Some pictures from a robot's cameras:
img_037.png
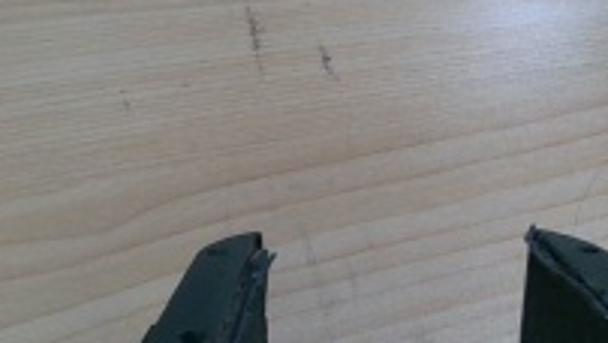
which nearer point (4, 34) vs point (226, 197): point (226, 197)
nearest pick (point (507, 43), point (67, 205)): point (67, 205)
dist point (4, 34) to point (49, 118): 4.5 centimeters
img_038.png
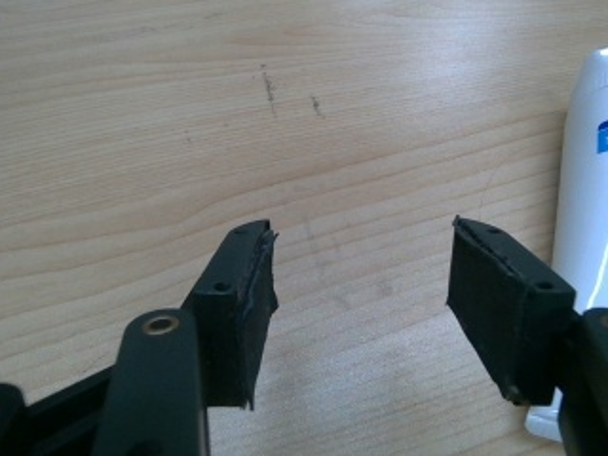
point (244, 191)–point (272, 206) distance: 1.5 centimeters
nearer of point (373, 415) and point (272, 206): point (373, 415)
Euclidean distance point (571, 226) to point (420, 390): 7.8 centimeters
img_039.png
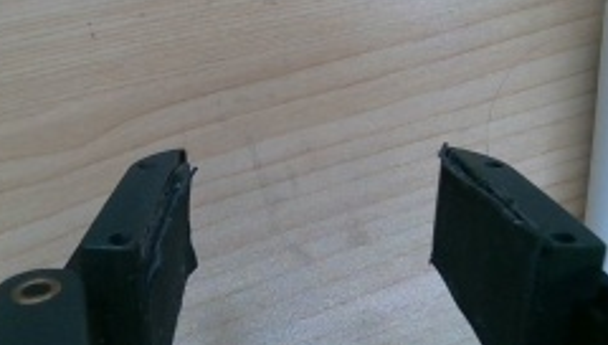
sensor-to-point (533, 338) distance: 7.6 centimeters
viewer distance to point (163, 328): 8.0 centimeters
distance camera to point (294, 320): 14.1 centimeters
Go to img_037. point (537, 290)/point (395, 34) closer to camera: point (537, 290)
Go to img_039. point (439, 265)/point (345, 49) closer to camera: point (439, 265)
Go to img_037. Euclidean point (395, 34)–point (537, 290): 14.3 centimeters
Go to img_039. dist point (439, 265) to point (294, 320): 5.1 centimeters
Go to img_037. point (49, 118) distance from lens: 20.2 centimeters
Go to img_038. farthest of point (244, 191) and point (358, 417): point (244, 191)
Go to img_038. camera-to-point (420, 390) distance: 13.3 centimeters
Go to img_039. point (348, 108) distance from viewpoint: 17.5 centimeters
